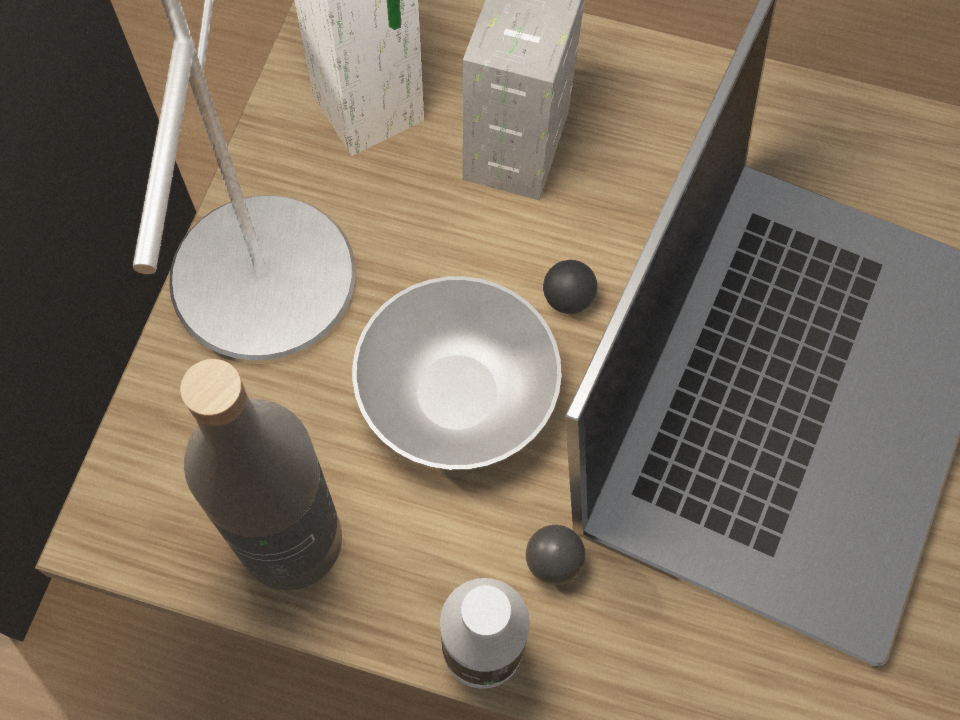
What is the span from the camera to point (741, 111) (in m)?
0.847

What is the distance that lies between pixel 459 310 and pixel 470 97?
162mm

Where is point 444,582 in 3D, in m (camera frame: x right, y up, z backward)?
(-0.026, -0.161, -0.862)

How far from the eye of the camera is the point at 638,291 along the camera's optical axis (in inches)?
28.01

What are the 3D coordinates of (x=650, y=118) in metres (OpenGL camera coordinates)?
(0.146, 0.207, -1.021)

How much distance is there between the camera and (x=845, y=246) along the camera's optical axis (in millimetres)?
961

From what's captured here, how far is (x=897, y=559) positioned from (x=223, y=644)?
37.26 inches

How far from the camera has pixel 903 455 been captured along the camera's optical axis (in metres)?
0.892

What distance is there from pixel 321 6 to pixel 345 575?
0.408 m

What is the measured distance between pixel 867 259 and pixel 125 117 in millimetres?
878

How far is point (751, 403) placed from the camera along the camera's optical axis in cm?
90.7

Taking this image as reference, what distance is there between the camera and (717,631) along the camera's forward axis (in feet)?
2.792

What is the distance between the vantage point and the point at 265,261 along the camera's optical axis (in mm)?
947

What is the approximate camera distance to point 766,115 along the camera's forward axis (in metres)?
1.024

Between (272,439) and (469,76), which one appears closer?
(272,439)

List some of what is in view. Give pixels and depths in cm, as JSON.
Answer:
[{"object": "box", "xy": [518, 91], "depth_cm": 86.0}, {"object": "bottle", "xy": [259, 480], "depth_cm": 66.7}]

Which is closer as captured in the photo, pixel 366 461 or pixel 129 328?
pixel 366 461
